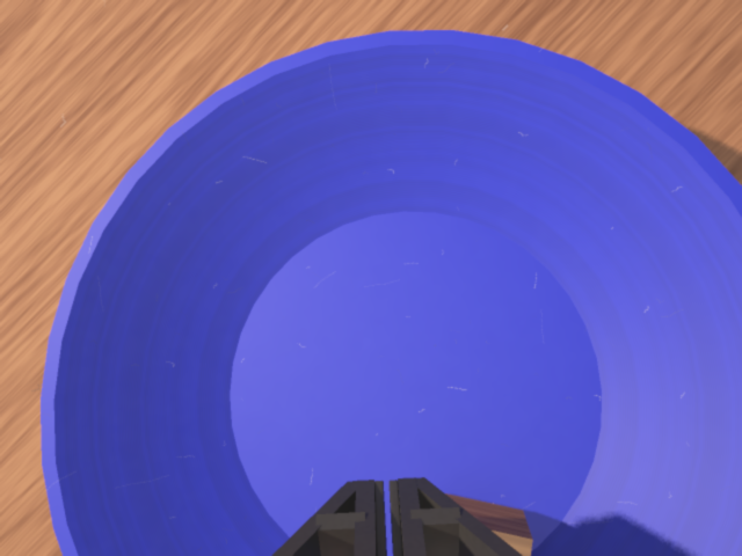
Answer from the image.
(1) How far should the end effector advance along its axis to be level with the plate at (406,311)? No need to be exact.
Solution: 5cm
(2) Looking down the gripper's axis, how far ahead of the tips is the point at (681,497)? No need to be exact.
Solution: 1cm
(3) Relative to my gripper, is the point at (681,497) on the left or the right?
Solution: Right
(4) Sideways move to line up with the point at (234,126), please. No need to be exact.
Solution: Left by 3cm
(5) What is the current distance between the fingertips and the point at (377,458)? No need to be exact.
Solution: 3cm
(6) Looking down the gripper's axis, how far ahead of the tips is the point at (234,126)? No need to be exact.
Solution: 6cm
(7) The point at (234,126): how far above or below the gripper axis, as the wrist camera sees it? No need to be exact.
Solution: Up by 5cm
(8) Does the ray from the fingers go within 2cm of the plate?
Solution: Yes
